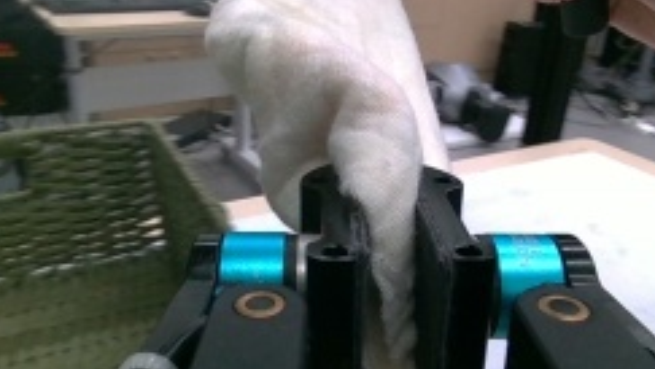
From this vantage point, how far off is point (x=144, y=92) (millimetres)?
1980mm
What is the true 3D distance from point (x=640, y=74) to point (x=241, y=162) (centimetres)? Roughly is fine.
272cm
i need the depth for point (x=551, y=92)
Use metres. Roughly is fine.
1.63m
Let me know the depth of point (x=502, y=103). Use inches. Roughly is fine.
105in
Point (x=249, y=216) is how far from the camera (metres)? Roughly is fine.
0.57m
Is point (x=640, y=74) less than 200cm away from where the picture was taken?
no
